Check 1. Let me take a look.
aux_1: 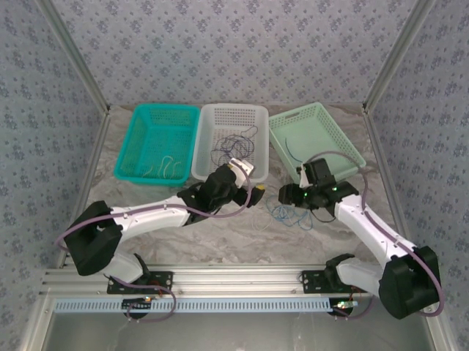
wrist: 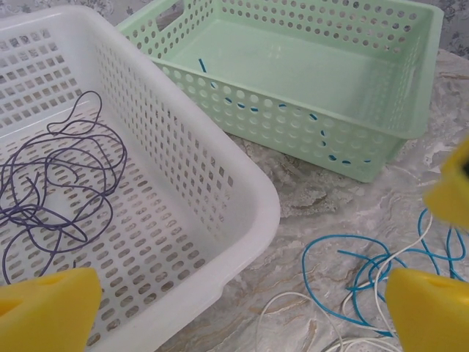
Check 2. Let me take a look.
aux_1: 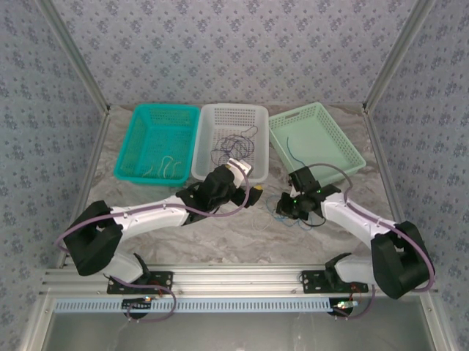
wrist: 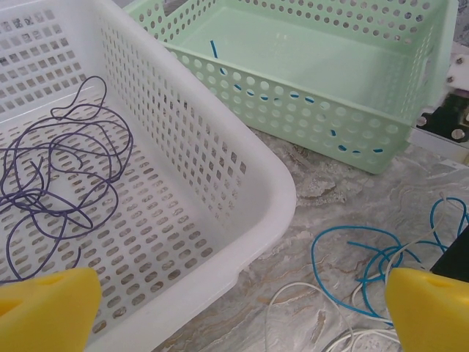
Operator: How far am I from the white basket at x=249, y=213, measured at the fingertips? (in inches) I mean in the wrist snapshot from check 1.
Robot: 3.5 in.
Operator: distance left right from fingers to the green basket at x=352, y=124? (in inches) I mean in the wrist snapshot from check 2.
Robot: Right: 3.8 in.
